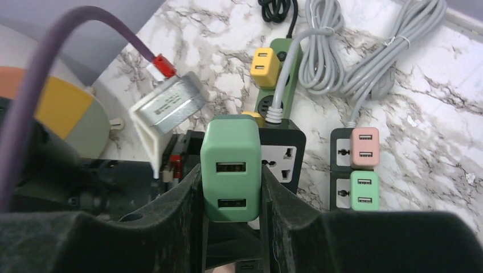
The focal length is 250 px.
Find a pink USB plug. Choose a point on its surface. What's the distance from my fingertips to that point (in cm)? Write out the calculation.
Where the fingertips would meet: pixel (234, 169), depth ≈ 14.9 cm
Pink USB plug: pixel (364, 136), depth ≈ 25.6 cm
Forward = object depth − fingertip depth = 25.6 − 14.9 = 10.7 cm
Right of the fingertips ≈ 13.2 cm
Down from the fingertips ≈ -2.1 cm
Straight-line distance = √(forward² + right² + down²) = √(10.7² + 13.2² + (-2.1)²) = 17.1 cm
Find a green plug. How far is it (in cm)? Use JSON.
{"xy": [230, 153], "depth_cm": 10.8}
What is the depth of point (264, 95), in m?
0.357
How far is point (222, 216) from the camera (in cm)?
11.6
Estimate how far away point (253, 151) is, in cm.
10.7
